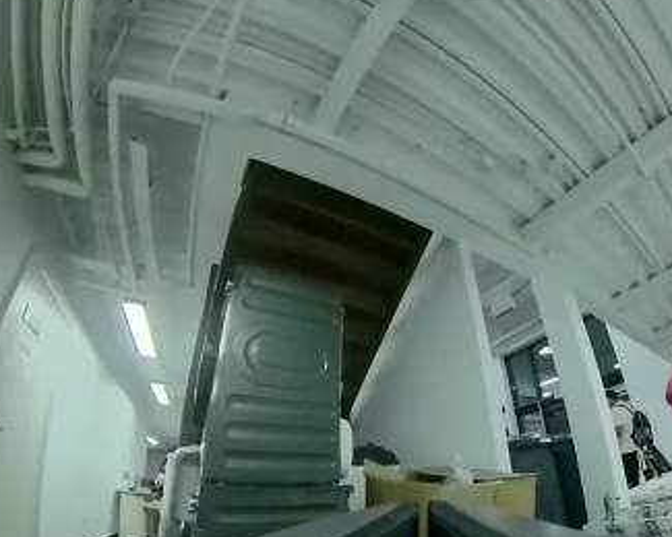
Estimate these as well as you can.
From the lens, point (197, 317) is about 2.98 m away.
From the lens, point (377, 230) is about 2.15 m away.
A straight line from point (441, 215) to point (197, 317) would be 2.35 m long.
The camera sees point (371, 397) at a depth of 2.56 m.
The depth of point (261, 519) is 0.80 m.
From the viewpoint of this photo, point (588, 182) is 1.79 m away.
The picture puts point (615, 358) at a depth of 3.32 m.
